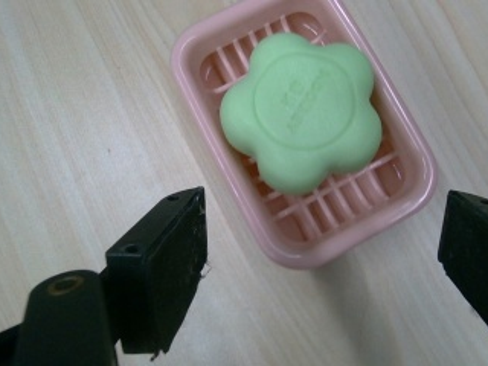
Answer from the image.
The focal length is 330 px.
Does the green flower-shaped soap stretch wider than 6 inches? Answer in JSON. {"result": false}
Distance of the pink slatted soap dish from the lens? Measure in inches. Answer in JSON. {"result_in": 5.8}
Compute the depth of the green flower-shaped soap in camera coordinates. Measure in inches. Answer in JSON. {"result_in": 4.9}
